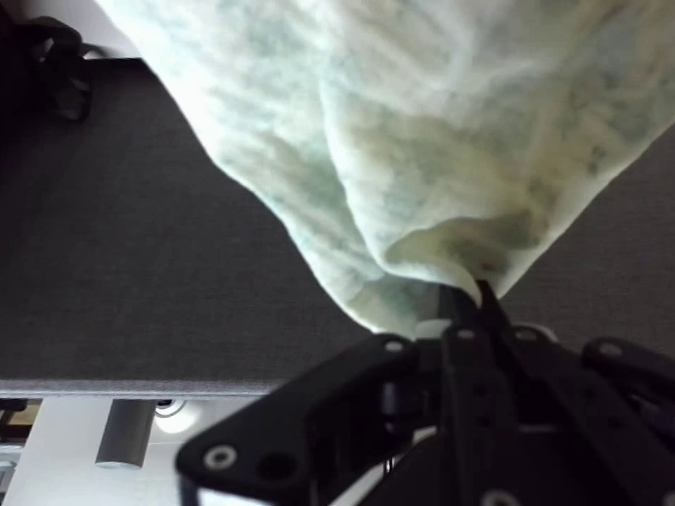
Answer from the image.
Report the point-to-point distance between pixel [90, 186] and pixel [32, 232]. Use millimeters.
Roughly 75mm
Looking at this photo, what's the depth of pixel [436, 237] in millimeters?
Roughly 160mm
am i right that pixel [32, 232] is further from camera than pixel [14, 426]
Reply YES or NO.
NO
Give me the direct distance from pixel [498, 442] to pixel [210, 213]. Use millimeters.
Roughly 504mm
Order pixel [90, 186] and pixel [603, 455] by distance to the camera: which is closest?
Pixel [603, 455]
